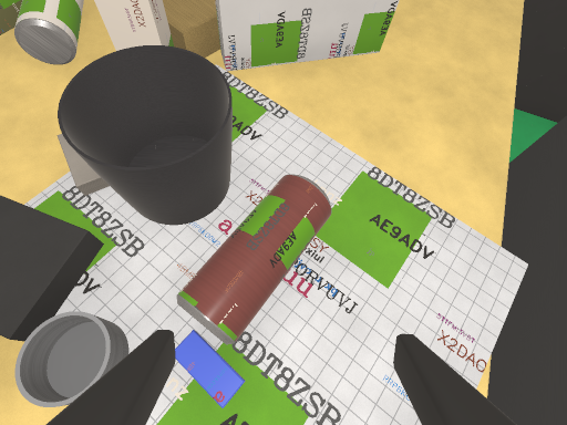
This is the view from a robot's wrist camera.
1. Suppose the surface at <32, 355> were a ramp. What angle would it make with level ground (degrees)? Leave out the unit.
90
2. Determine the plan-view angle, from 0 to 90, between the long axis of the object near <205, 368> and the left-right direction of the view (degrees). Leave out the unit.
41
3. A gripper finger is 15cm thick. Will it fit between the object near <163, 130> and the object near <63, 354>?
no
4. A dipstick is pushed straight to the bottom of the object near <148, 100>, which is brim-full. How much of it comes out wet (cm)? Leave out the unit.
9
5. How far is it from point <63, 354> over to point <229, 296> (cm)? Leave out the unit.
13
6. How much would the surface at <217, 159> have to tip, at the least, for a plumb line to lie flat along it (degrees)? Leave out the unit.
4
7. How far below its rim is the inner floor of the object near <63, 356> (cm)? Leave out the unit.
3
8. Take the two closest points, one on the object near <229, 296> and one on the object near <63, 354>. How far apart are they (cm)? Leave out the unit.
5
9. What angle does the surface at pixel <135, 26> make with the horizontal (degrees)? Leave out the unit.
90
